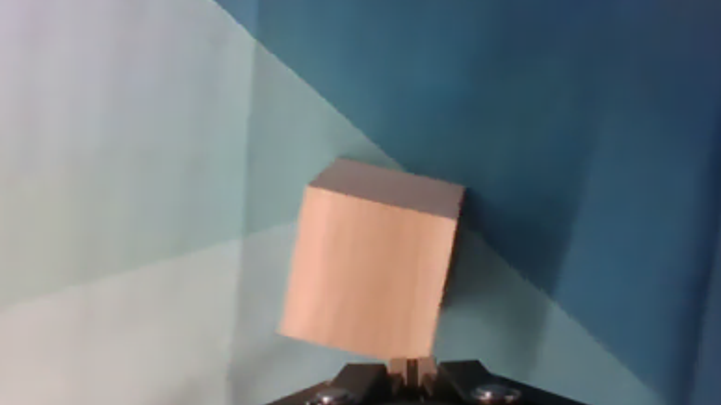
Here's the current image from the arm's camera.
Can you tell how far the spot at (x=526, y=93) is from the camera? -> 13.5 inches.
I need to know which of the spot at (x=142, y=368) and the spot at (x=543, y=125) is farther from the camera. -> The spot at (x=142, y=368).
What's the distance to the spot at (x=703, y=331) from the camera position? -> 13.9 inches.
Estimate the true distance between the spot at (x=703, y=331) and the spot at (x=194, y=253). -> 8.9 inches.
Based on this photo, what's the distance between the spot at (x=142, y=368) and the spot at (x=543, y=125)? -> 8.5 inches.
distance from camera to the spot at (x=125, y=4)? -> 14.4 inches.
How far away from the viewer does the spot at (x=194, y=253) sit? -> 15.2 inches.
